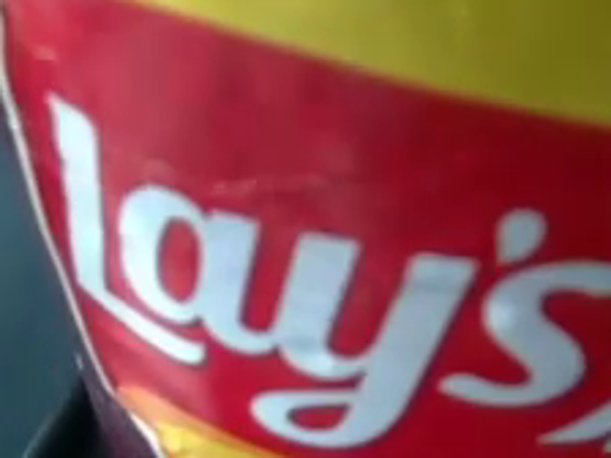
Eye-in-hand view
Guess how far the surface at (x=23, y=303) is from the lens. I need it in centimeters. 37.6
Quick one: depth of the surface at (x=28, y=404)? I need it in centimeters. 33.1
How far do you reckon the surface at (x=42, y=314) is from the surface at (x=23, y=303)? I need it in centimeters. 1.3
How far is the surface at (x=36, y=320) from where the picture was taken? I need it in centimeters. 36.6
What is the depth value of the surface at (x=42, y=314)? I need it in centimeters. 36.8
